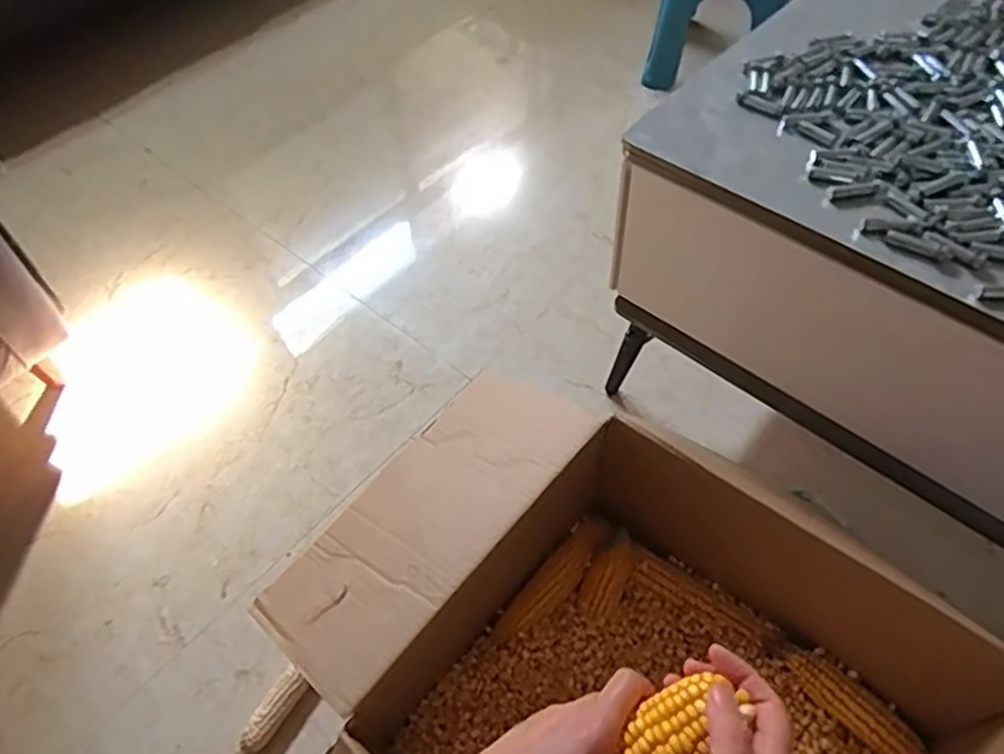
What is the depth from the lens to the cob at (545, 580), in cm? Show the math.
Edges: (606, 520), (503, 641)
Real size across the line of sight ≈ 19.6 cm
Apparent size = √((606 - 503)² + (641 - 520)²) = 159 px
Focal length ≈ 700 px
Distance from the camera = focal length × real size / apparent size = 700 × 19.6 / 159 = 86.3 cm
